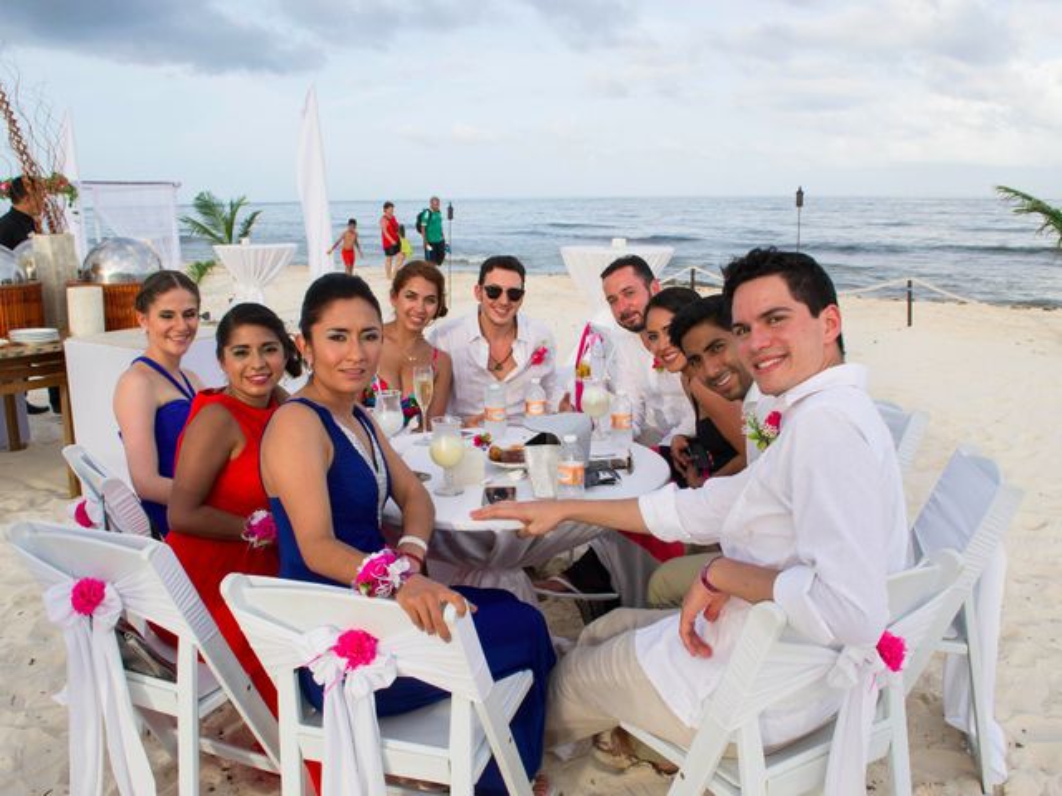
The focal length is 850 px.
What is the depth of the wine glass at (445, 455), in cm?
292.8
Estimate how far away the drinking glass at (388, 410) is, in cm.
351.8
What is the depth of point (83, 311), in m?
5.59
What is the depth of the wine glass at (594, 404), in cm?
378.9
